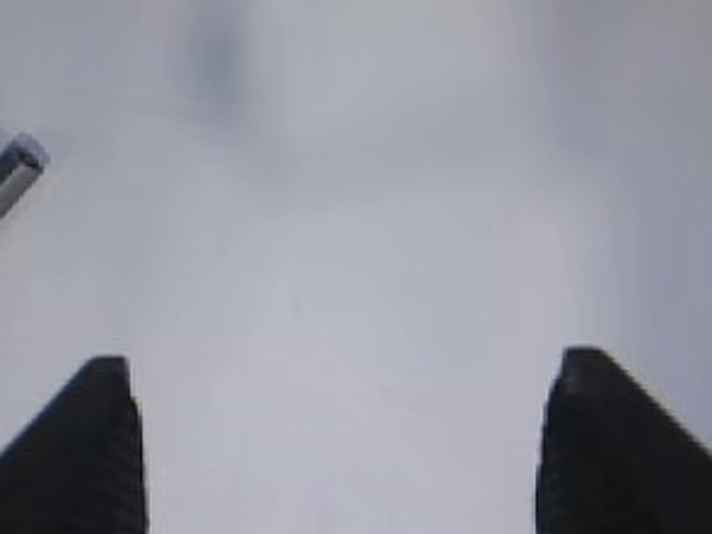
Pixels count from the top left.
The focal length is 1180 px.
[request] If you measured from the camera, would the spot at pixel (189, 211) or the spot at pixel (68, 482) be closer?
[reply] The spot at pixel (68, 482)
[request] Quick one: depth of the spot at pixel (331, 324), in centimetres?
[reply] 34.2 centimeters
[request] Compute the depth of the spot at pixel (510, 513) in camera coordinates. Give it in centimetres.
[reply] 34.9 centimeters
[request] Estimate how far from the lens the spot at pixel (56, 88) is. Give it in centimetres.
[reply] 33.4 centimeters
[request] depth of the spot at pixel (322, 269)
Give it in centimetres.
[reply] 33.9 centimeters
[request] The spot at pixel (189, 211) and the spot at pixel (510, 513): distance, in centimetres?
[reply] 12.6 centimeters
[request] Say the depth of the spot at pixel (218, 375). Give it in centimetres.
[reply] 34.7 centimeters
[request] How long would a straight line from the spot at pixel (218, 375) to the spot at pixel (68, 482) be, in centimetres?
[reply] 25.4 centimeters
